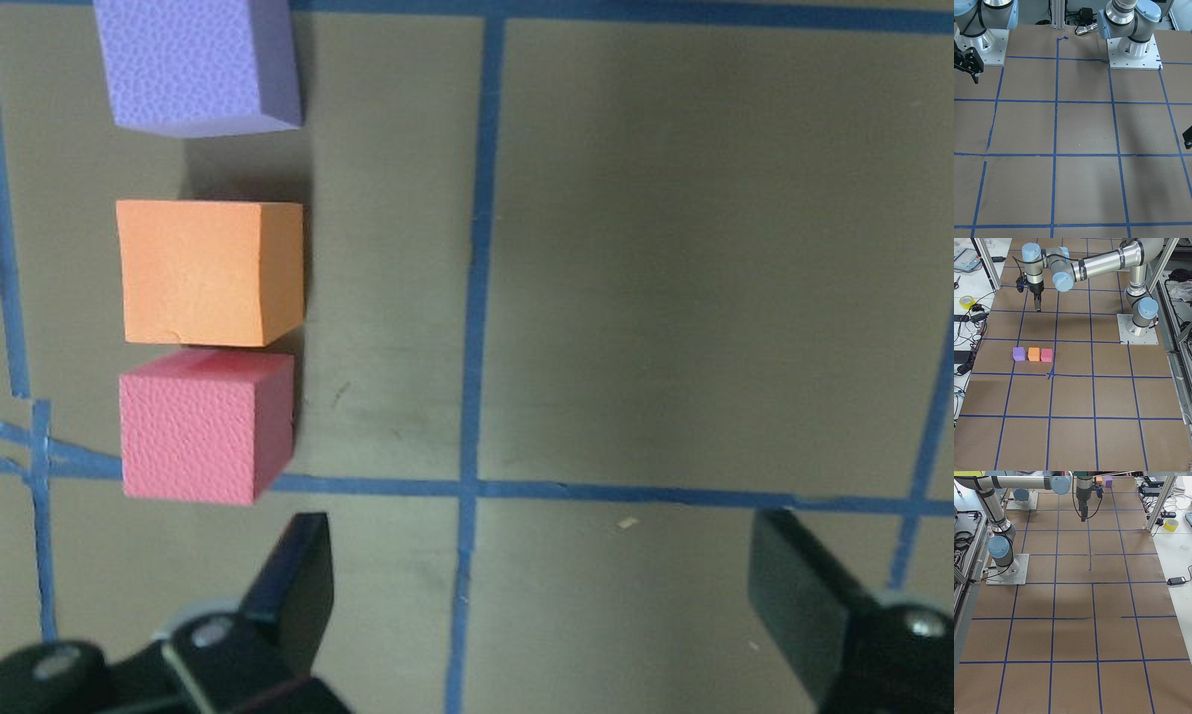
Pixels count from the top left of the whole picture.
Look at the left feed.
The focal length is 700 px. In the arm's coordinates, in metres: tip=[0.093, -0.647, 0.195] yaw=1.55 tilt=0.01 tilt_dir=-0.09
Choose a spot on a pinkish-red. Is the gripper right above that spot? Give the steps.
Pinkish-red: pixel (202, 424)
Where the gripper would land: (520, 343)
Gap right in the image ≈ -0.142 m
Gap up in the image ≈ -0.023 m
Image right, in the arm's axes = (cos(yaw), sin(yaw)) = (cos(1.55), sin(1.55)) = (0.021, 1.000)
Image up, in the arm's axes = (-sin(yaw), cos(yaw)) = (-1.000, 0.021)
Move = gap right × image right + gap up × image up = -0.142 × (0.021, 1.000) + (-0.023) × (-1.000, 0.021) = (0.020, -0.142) m
Target = tip + move = (0.093, -0.647) + (0.020, -0.142) = (0.113, -0.789) m
Length of the move = √(0.020² + (-0.142)²) = 0.143 m
Lined up (within 0.02 m)? 0.143 ≥ 0.02, so no
